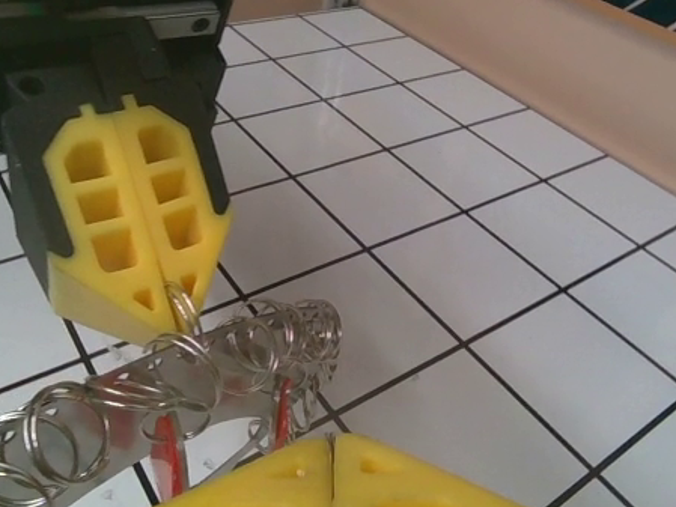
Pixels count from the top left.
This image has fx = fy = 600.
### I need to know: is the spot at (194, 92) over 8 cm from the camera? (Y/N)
Y

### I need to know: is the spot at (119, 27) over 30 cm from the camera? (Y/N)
N

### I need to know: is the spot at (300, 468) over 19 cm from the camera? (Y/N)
N

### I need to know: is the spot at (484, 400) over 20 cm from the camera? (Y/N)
Y

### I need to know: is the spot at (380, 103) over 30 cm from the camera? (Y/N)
Y

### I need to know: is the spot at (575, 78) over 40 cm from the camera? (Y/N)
Y

